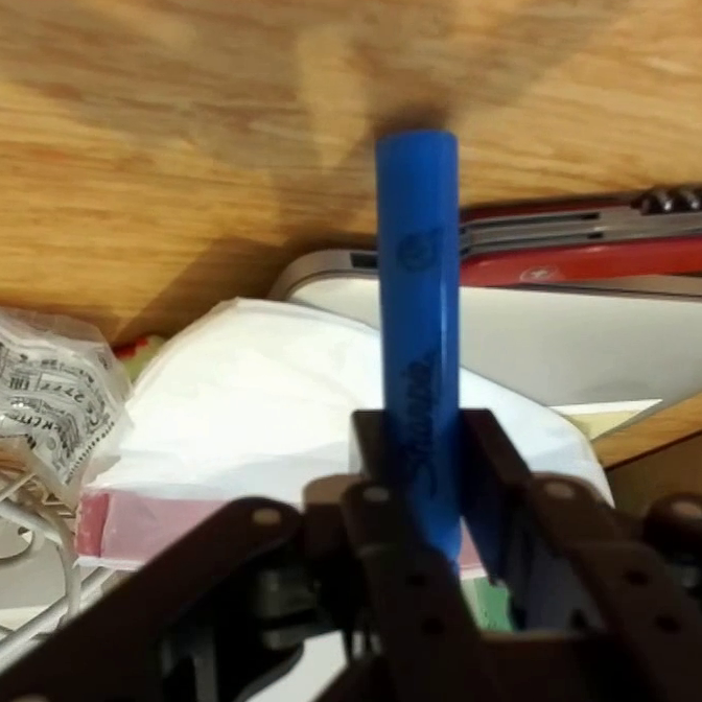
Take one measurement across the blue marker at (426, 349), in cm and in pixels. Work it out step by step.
Actual size ≈ 1.6 cm
Opposite edges: (381, 351), (458, 349)
Size in the image = √((458 − 381)² + (351 − 349)²) = 77 px
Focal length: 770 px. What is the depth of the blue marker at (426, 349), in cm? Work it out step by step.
Depth = focal length × actual size ÷ size in the image = 770 × 1.6 ÷ 77 = 16.0 cm
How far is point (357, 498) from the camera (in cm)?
12.6
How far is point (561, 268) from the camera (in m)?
0.202
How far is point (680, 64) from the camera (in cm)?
15.7
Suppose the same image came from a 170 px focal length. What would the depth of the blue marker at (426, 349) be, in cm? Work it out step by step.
Depth = focal length × actual size ÷ size in the image = 170 × 1.6 ÷ 77 = 3.5 cm
